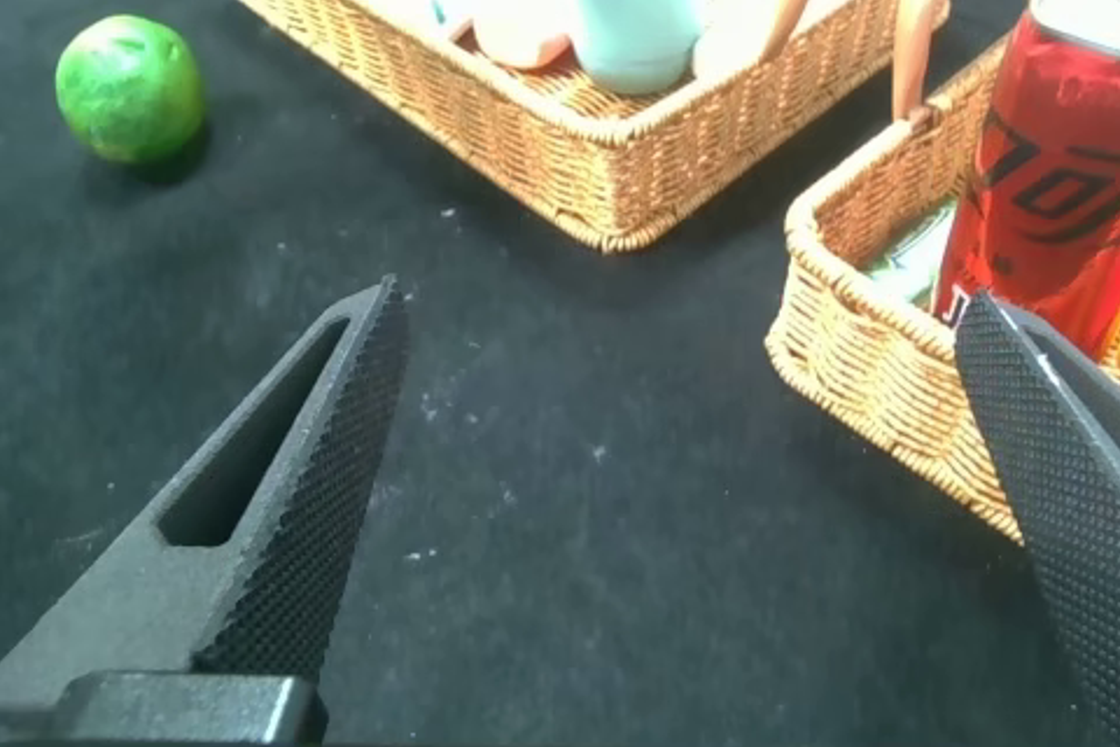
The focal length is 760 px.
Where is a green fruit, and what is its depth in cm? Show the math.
Pixel: (129, 92)
Edges: (96, 23), (163, 156)
Size in pixels = sqrt((163 - 96)^2 + (156 - 23)^2) = 149 px
Physical size ≈ 7.1 cm
Depth = focal length * physical size / size in pixels = 760 * 7.1 / 149 = 36.2 cm
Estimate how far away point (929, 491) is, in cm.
27.1
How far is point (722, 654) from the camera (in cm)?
23.9
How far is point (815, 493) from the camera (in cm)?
27.3
